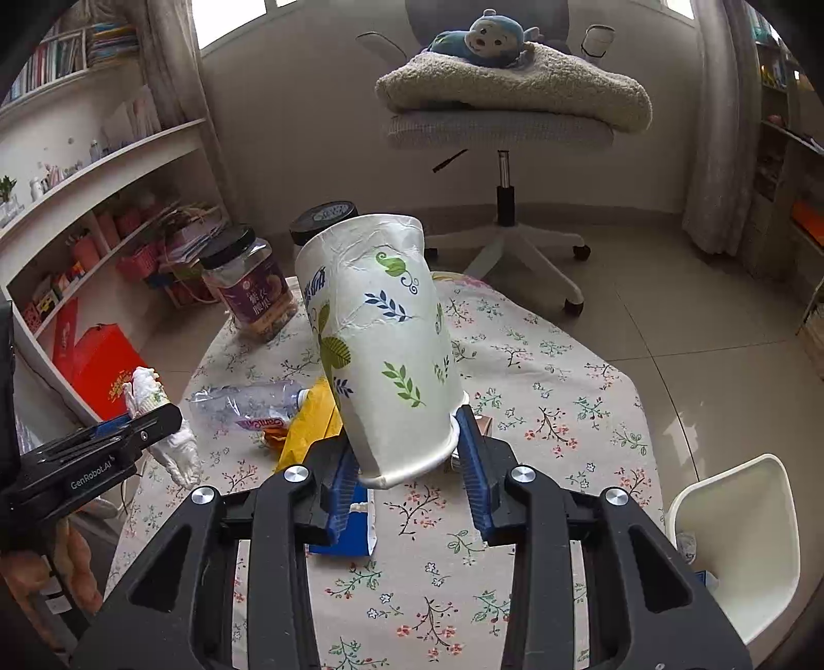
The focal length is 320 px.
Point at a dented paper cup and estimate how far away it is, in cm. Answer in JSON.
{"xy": [382, 334], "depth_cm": 9.5}
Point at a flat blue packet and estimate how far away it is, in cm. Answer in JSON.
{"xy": [356, 525], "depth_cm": 23.0}
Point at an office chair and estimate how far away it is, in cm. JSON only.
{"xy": [505, 129], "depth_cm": 46.3}
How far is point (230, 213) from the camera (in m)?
1.14
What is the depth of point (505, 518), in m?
0.07
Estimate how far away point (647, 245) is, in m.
0.98
